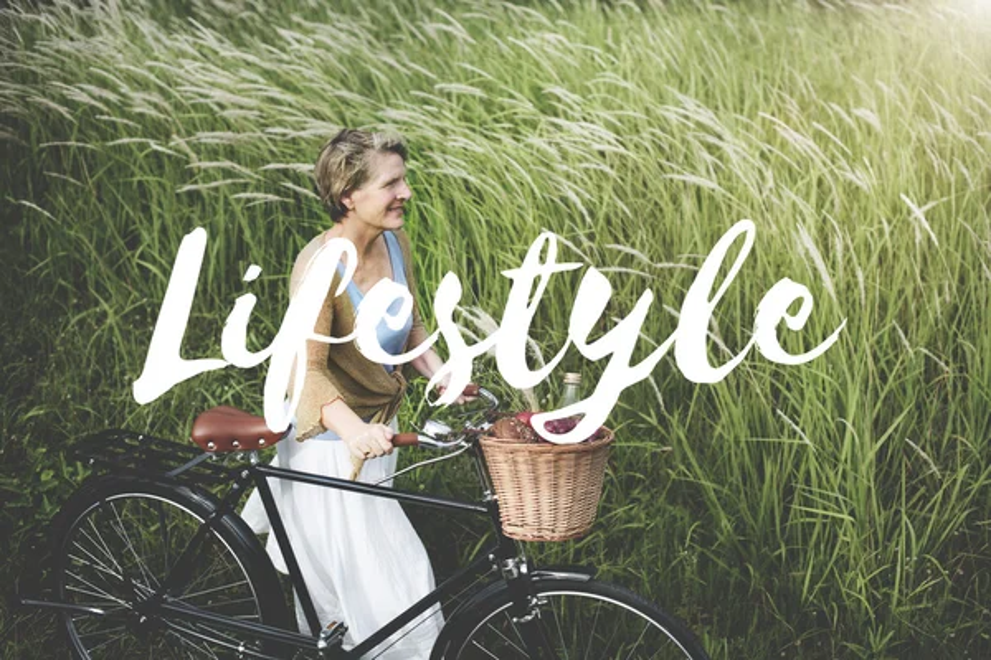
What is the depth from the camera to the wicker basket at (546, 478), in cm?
252.1
